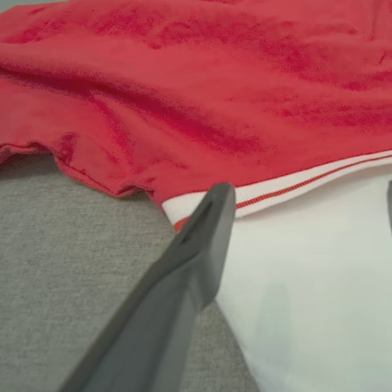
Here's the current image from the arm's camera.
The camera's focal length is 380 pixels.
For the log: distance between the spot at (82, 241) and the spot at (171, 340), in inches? ~5.2 inches
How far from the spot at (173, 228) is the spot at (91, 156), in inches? ~2.7 inches
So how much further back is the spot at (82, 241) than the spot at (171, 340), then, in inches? ~4.8 inches
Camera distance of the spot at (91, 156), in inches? ~8.8 inches
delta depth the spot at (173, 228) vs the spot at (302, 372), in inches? ~2.3 inches
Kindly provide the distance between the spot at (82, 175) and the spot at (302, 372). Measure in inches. ~5.9 inches
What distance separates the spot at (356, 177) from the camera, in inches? ~6.3 inches
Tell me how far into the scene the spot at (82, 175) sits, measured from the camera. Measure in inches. ~8.7 inches
